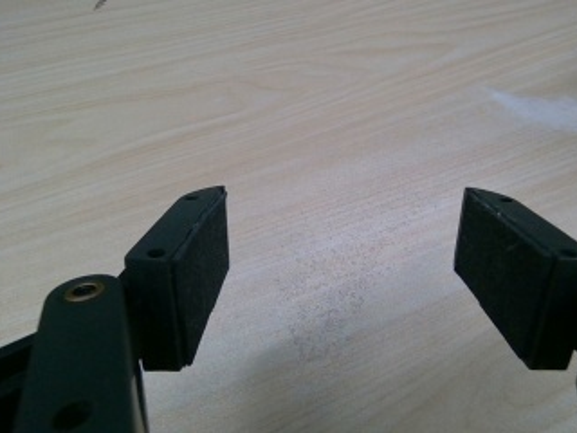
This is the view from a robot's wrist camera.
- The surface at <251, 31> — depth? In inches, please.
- Looks like 9.6 in.
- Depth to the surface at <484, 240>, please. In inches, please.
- That's 3.6 in.
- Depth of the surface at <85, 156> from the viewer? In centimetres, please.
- The surface at <85, 156> sits about 18.9 cm away.
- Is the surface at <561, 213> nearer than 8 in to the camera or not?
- yes
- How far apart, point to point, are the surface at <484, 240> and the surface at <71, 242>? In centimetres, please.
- approx 14.9 cm
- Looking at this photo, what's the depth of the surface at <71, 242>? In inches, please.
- Approximately 6.3 in.
